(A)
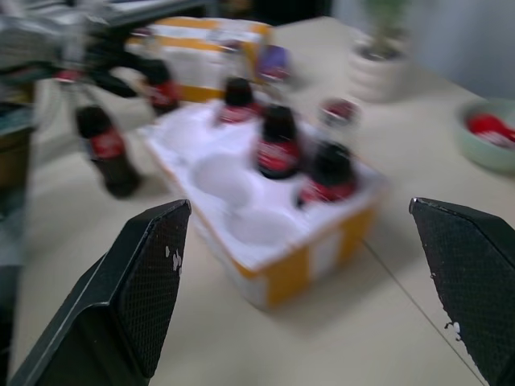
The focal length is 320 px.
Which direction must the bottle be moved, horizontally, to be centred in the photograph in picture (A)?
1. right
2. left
1. right
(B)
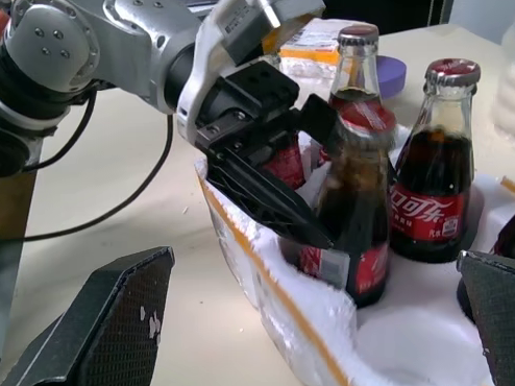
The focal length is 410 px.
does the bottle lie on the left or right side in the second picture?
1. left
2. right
2. right
